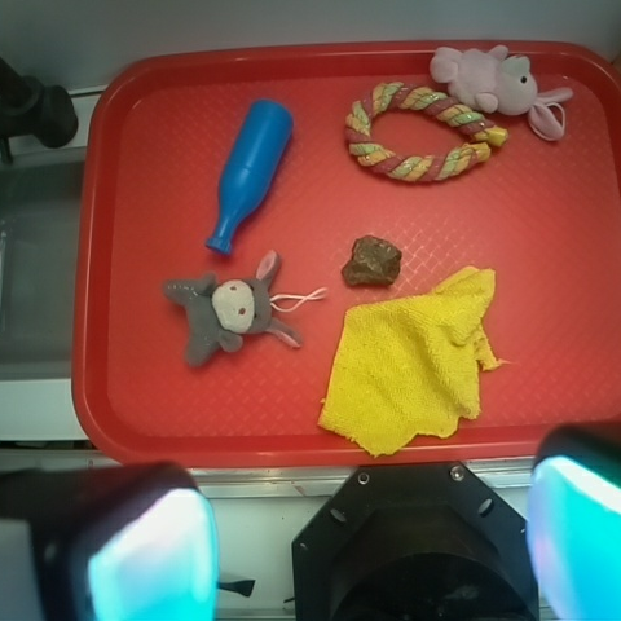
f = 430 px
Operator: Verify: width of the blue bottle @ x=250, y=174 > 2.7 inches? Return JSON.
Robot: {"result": false}
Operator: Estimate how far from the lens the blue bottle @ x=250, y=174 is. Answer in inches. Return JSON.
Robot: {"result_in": 10.4}
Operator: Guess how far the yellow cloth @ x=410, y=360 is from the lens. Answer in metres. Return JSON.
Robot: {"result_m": 0.267}
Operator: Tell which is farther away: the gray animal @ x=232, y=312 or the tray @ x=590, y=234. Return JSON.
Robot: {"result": "tray"}
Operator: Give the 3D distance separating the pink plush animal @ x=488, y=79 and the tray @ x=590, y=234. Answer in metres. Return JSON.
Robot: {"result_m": 0.127}
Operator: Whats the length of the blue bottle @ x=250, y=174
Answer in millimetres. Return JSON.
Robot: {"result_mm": 105}
